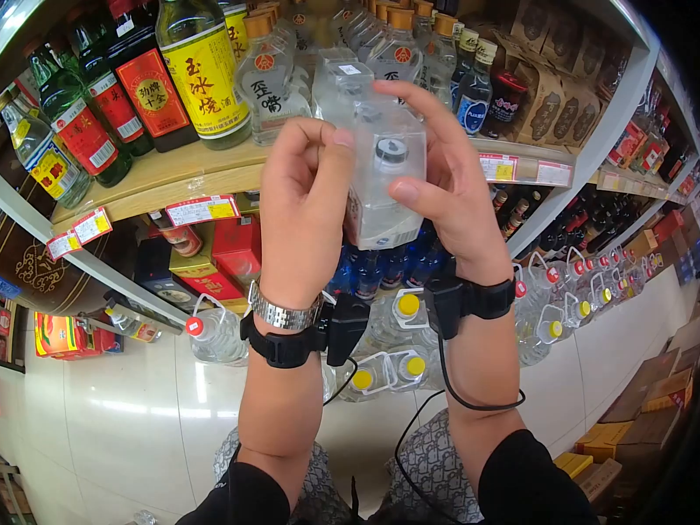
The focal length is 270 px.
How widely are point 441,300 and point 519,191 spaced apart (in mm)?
704

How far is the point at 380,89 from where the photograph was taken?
0.154m

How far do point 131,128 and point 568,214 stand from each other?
0.982m

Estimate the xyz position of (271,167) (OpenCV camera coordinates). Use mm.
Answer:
(-52, -65, 170)

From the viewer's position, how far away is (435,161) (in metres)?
0.210

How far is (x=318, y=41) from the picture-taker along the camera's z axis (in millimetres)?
333

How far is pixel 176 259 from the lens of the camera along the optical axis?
19.70 inches

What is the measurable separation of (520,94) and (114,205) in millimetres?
530

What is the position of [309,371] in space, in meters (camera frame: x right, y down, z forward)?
(-0.036, 0.103, 0.235)

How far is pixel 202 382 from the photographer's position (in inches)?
28.02

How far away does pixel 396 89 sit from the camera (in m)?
0.153

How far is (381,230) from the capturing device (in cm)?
18.8

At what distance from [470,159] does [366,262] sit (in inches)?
17.68

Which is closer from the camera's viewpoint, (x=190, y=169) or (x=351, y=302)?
(x=351, y=302)

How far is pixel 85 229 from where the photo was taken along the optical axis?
246mm

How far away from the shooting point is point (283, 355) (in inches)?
7.74

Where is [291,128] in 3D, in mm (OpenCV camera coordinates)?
(-39, -96, 171)

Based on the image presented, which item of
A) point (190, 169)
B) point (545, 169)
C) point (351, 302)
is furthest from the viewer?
point (545, 169)

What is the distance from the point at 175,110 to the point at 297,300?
0.267 m

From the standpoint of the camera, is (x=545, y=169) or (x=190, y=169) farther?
(x=545, y=169)

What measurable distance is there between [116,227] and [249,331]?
63.3cm

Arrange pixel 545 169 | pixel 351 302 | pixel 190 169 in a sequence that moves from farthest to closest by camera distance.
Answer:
pixel 545 169 → pixel 190 169 → pixel 351 302
